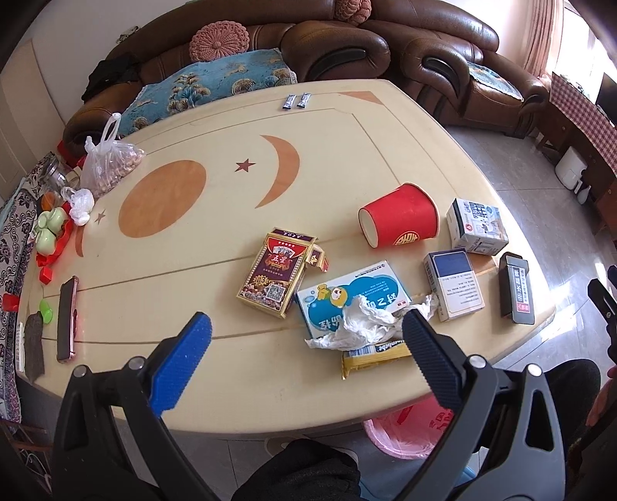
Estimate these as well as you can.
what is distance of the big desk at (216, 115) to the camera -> 52.6 cm
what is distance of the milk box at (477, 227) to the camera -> 25.6 cm
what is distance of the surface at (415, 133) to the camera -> 43.6 cm
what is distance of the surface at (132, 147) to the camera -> 42.6 cm
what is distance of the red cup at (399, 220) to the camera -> 25.9 cm
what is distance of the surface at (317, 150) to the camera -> 40.9 cm
